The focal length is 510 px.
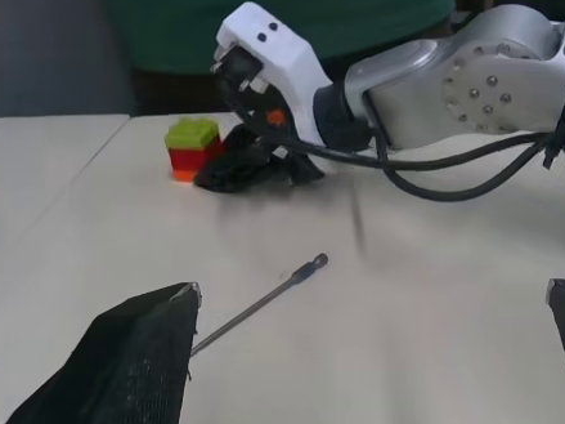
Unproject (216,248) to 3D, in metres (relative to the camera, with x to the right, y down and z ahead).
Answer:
(-0.041, 0.024, 0.330)

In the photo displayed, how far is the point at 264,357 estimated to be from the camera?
0.25m

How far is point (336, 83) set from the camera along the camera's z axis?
0.32 m

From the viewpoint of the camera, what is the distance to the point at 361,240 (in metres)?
0.31

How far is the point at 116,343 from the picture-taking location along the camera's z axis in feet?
0.24

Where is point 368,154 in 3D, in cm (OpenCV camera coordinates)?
(5.8, -3.9, 34.2)

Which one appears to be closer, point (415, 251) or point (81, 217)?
point (415, 251)

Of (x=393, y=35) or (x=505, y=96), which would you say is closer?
(x=505, y=96)

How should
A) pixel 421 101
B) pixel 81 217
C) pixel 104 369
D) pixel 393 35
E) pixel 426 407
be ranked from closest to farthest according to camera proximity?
pixel 104 369
pixel 426 407
pixel 421 101
pixel 81 217
pixel 393 35

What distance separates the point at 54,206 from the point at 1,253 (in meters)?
0.06

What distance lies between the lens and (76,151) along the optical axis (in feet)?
1.63

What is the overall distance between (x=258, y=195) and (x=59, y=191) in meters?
0.17

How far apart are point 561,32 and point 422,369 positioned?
0.593ft

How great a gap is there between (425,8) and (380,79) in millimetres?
290

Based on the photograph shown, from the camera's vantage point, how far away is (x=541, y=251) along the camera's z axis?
276 millimetres

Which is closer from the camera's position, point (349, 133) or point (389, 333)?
point (389, 333)

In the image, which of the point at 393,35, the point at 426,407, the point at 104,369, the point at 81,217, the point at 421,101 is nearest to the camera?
the point at 104,369

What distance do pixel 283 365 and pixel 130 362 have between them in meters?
0.18

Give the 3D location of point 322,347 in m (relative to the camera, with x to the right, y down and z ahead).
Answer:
(0.020, 0.067, 0.246)

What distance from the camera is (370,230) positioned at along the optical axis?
12.54 inches

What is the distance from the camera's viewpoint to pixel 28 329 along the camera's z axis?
0.29 meters

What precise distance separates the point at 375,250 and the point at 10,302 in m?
0.22

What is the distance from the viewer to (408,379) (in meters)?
0.22
